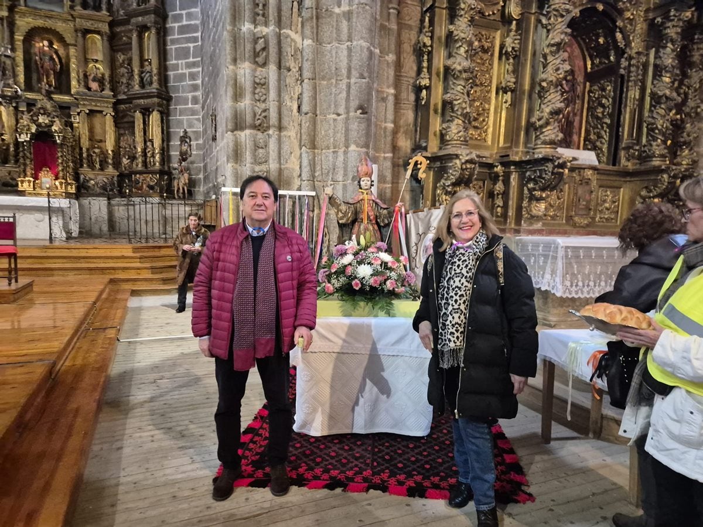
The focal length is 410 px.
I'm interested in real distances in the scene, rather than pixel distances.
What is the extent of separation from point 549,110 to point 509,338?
205 inches

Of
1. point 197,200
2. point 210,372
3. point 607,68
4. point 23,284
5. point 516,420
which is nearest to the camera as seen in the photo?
point 516,420

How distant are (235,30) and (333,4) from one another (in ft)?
4.90

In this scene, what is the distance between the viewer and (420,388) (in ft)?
10.00

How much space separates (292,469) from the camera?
2693mm

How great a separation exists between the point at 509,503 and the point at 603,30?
754 centimetres

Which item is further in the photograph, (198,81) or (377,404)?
(198,81)

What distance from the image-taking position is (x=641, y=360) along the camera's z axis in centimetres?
174

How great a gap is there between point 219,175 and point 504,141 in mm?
4995

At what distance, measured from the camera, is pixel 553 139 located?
19.9 feet

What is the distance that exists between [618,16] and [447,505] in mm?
7697

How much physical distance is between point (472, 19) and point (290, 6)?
265cm

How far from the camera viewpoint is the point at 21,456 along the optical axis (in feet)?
7.53

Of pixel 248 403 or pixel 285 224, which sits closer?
pixel 248 403

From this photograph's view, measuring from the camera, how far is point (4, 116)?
11.4m

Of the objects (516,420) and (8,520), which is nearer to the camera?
(8,520)

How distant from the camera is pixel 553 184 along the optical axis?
20.0ft

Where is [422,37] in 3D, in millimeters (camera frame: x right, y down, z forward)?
(1071, -3427, 6281)

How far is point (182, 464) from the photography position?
2.76 metres

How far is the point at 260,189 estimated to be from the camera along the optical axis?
7.52 ft

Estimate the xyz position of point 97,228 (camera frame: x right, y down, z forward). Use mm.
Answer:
(-7300, -1002, 11898)

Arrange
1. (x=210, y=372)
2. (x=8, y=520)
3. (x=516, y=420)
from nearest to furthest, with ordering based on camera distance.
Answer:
(x=8, y=520)
(x=516, y=420)
(x=210, y=372)

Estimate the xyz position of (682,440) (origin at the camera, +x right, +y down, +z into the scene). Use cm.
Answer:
(121, 65, 151)
